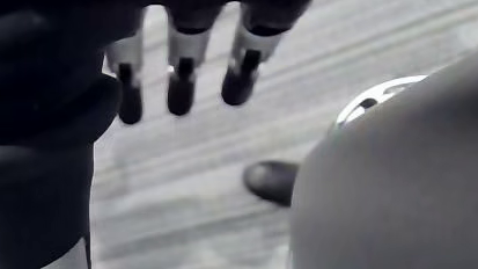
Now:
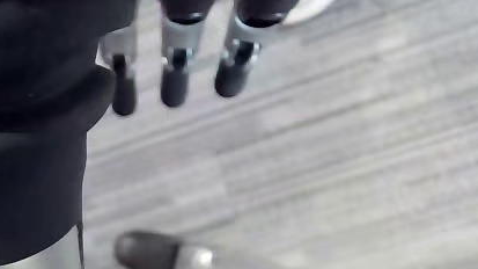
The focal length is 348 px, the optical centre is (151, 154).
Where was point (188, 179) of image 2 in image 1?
[360, 106]
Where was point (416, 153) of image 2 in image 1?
out of view
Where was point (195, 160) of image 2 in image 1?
[369, 86]
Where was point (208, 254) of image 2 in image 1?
hidden
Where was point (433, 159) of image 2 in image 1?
out of view
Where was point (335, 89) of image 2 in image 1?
out of view
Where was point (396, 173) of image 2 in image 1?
out of view
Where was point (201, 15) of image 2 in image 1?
on the gripper
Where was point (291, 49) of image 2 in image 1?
out of view
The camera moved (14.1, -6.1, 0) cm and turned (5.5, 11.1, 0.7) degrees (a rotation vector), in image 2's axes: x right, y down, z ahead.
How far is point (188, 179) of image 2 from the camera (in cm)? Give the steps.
In image 1: (360, 106)
Lens distortion: small
With the camera's turn undone = (360, 106) rotated by (-5.5, -11.1, -0.7) degrees = (275, 141)
Parallax in x = 275 − 188 = 87 px
Pixels from centre = 275 − 151 = 124 px
Depth = (focal length × move right − pixels from centre × move ahead) ÷ parallax = (348 × 14.1 − 124 × 0) ÷ 87 = (4906.8 − 0) ÷ 87 = 4906.8 ÷ 87 = 56.4 cm
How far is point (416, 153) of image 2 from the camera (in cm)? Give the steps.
In image 1: out of view, so can't triangulate
Depth by eye ≈ 49.3 cm
